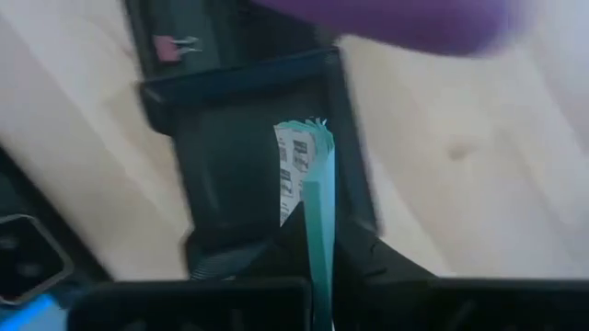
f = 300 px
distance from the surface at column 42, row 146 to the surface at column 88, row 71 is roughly 5.5 centimeters
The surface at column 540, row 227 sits 22.0 centimeters from the camera.
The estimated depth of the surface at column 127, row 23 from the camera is 18.4 centimeters.
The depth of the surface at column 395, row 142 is 20.7 centimeters.
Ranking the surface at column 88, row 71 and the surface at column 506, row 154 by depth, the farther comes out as the surface at column 506, row 154.
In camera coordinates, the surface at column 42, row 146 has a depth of 18.5 centimeters.
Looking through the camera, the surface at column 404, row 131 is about 20.8 centimeters away.
